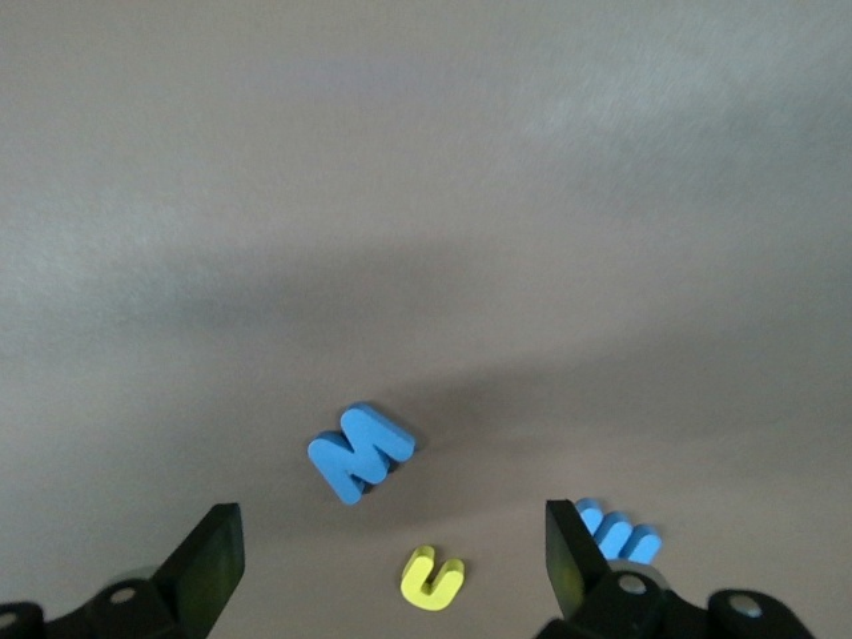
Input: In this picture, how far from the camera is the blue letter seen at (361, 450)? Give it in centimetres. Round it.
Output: 21 cm.
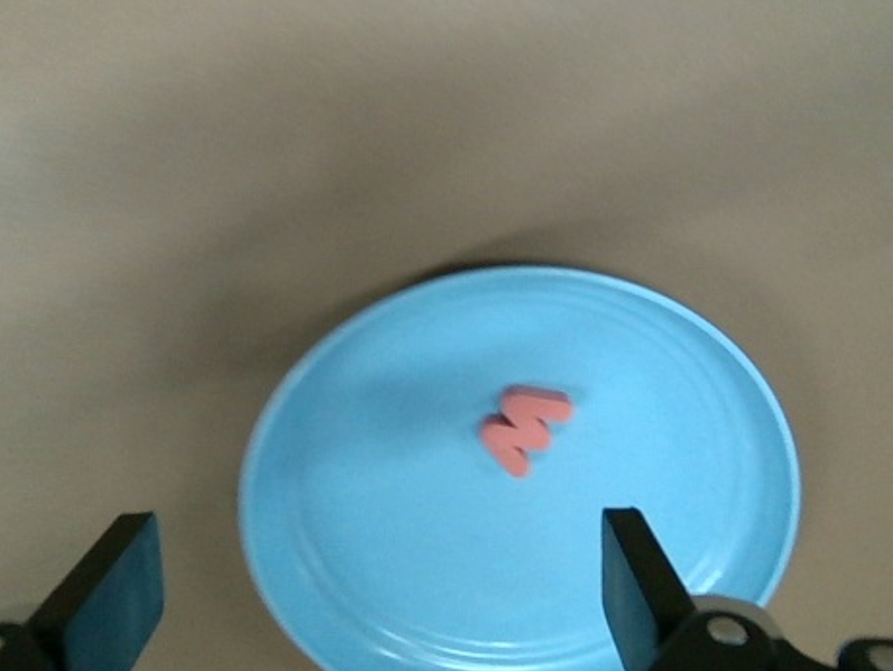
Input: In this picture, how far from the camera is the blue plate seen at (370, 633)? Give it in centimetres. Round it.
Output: 30 cm.
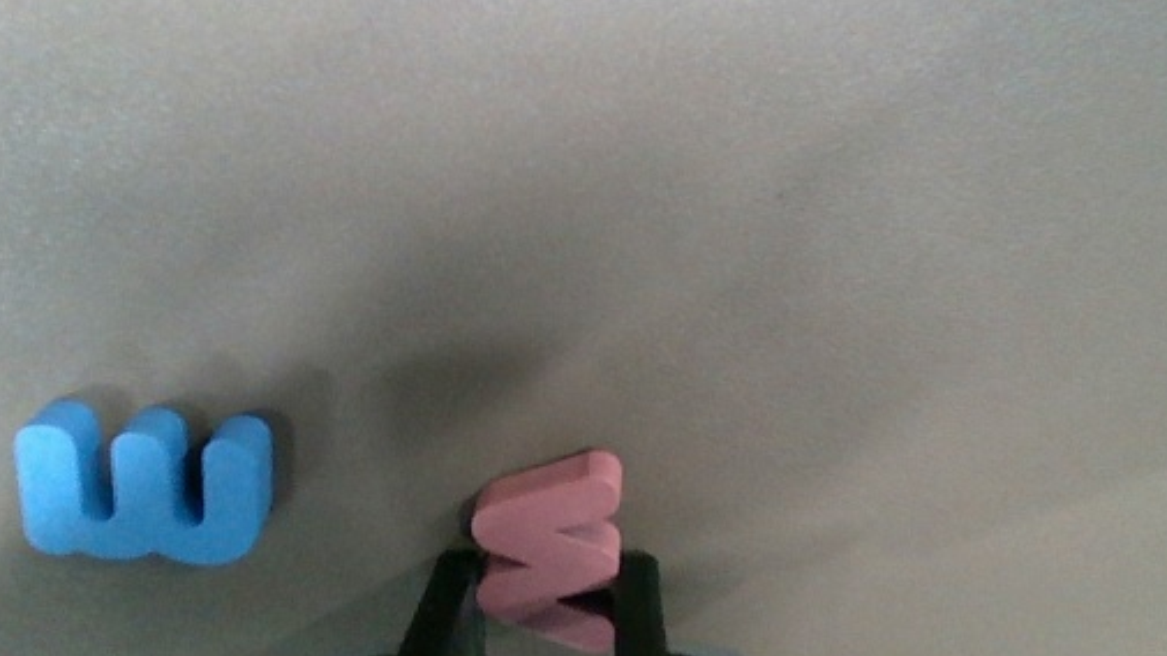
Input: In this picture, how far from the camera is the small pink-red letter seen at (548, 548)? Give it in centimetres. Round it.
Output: 15 cm.
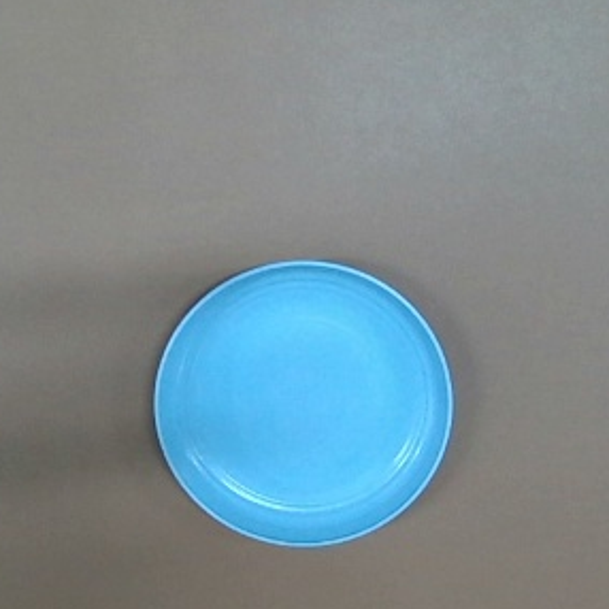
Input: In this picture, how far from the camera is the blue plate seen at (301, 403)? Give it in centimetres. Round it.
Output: 57 cm.
